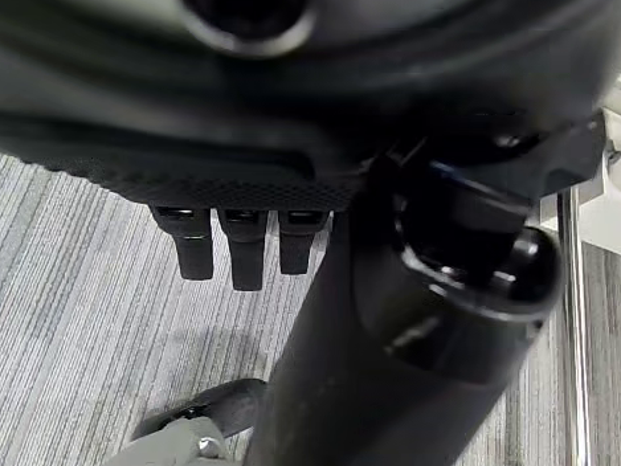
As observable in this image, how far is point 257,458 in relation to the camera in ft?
0.30

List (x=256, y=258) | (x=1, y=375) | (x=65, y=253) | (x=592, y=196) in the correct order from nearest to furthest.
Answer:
(x=256, y=258) < (x=1, y=375) < (x=65, y=253) < (x=592, y=196)

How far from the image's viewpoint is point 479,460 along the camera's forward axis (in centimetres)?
67.0

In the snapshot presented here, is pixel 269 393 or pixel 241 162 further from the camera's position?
pixel 269 393

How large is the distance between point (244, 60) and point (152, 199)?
0.04m

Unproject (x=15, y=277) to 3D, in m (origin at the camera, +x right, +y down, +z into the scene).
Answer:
(-0.408, 0.061, 0.537)

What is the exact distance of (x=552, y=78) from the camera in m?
0.06

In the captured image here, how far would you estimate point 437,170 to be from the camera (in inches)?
2.53

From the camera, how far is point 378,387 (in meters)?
0.07

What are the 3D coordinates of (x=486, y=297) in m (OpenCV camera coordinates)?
(0.028, 0.010, 0.065)

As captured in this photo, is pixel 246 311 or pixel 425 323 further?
pixel 246 311

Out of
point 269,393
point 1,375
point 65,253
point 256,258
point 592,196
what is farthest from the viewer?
point 592,196

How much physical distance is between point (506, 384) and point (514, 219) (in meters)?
0.03

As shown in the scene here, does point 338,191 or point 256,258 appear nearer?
point 338,191

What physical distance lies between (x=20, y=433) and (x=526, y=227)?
63.1 cm

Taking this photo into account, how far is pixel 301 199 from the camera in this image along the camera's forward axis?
77 mm

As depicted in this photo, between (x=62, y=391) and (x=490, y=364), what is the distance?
1.967ft

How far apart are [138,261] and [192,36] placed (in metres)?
0.60

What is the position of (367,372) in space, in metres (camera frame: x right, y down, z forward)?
(0.010, 0.024, 0.069)

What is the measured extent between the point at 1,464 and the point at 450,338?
0.63m

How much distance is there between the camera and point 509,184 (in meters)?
0.07

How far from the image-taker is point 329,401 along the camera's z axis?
7.4 cm

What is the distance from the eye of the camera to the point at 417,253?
66 mm
